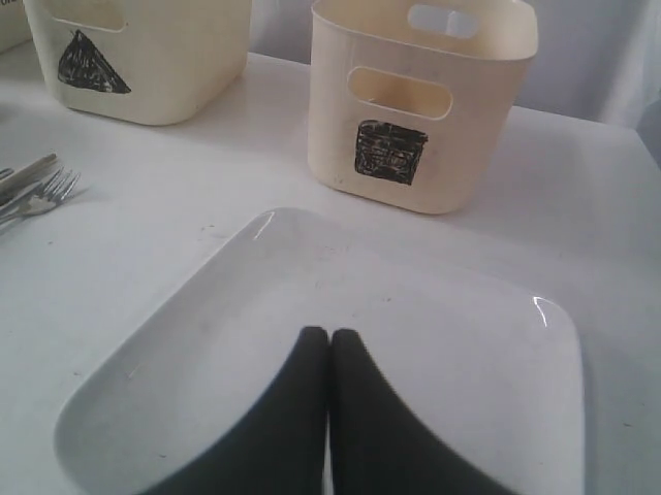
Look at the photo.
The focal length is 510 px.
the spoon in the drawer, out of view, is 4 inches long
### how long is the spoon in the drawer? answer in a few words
4 inches long

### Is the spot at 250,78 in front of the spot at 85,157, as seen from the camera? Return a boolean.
False

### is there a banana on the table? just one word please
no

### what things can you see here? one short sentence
there are two cream bins with black markings, a white tray, a fork and other utensils at the left edge, and dark gripper fingers.

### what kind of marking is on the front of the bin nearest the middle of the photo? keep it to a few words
a scribbled black square

